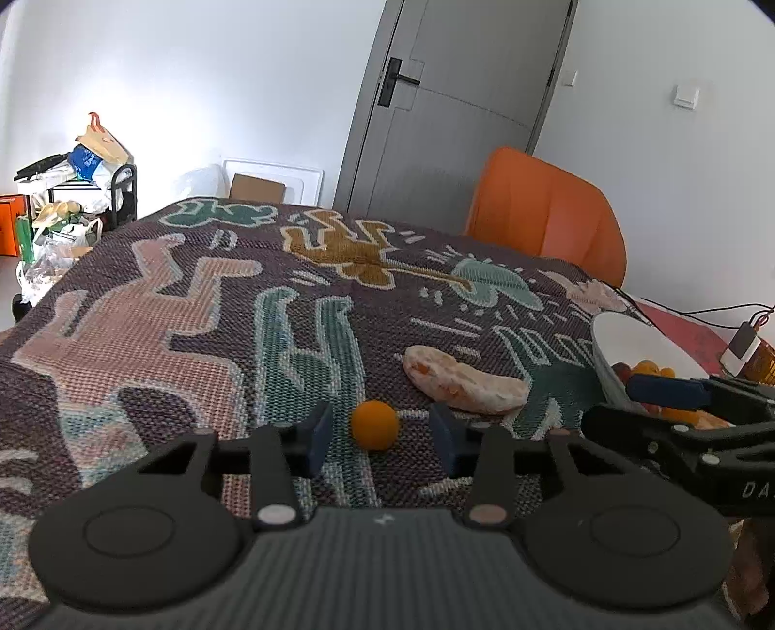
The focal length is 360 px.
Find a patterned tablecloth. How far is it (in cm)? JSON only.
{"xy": [194, 310], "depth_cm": 21.9}
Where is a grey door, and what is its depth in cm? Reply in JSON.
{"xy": [436, 107], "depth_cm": 138.8}
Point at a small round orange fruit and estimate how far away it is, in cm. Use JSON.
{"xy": [374, 425], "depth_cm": 16.4}
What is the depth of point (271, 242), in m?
0.324
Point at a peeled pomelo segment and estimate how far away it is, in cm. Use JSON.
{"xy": [463, 381], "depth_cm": 20.2}
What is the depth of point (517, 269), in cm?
41.6
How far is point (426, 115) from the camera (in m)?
1.405
